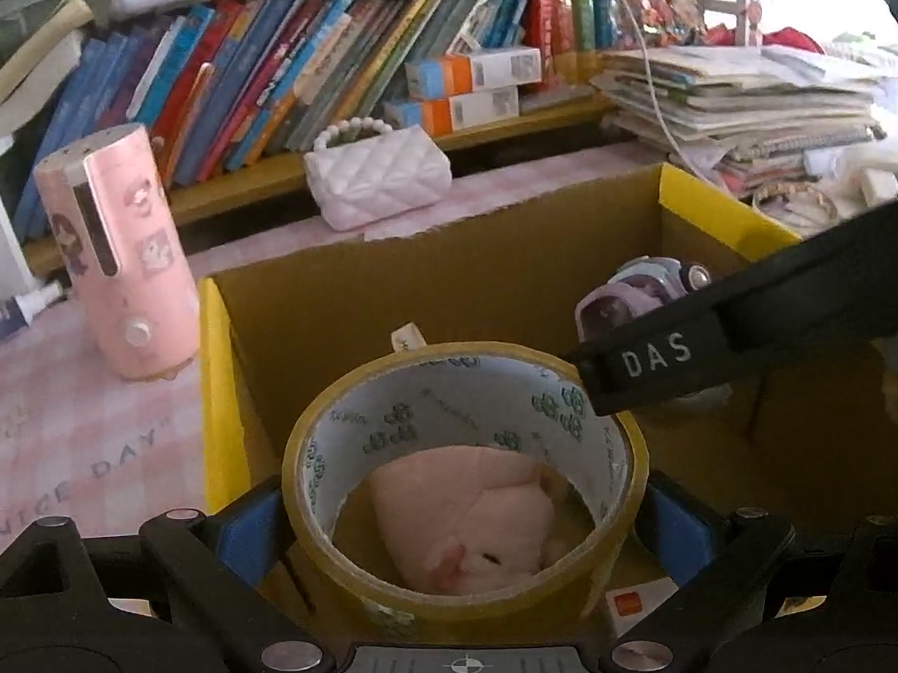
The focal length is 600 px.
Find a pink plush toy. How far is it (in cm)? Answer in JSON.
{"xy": [465, 516], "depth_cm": 20.4}
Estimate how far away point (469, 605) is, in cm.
10.1
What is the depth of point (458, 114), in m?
0.62
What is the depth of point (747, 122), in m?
0.50
